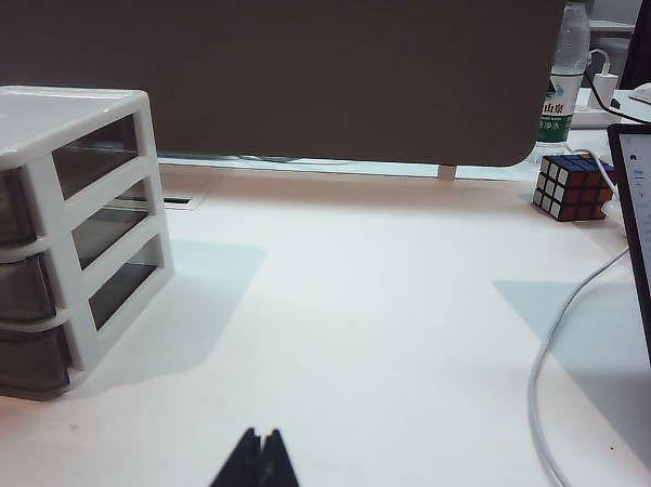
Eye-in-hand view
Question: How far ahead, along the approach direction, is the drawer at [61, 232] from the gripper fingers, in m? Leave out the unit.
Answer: 0.187

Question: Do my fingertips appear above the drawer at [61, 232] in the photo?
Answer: no

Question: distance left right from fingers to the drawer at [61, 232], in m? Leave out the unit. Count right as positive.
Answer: -0.140

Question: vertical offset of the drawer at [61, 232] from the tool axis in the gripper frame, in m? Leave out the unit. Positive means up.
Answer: -0.055

